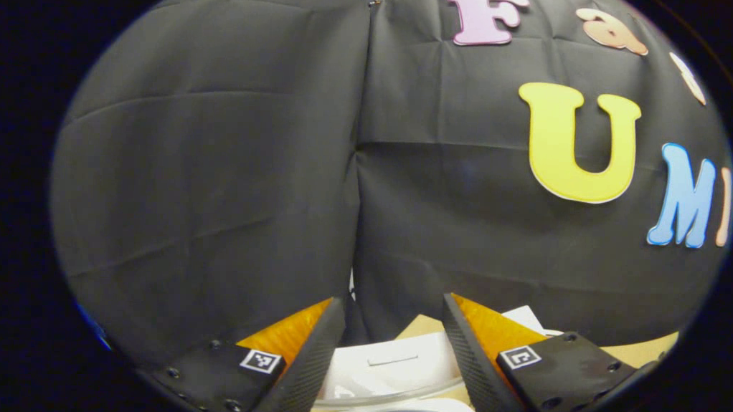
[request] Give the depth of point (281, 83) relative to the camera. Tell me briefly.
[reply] The z-distance from the camera to point (281, 83) is 51.9 centimeters.
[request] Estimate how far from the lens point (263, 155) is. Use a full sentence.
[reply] From the viewpoint of this photo, point (263, 155) is 55.1 centimeters away.
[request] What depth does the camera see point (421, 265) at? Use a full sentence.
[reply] The distance from the camera to point (421, 265) comes out to 68.5 centimeters.
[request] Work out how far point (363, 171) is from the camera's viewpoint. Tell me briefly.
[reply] The range from the camera to point (363, 171) is 74.8 centimeters.
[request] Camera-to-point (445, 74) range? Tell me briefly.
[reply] The depth of point (445, 74) is 52.1 centimeters.
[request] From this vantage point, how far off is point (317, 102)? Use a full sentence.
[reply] Seen from the camera, point (317, 102) lies at a depth of 60.4 centimeters.
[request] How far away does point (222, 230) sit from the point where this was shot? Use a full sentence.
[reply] The distance from the camera to point (222, 230) comes out to 51.6 centimeters.
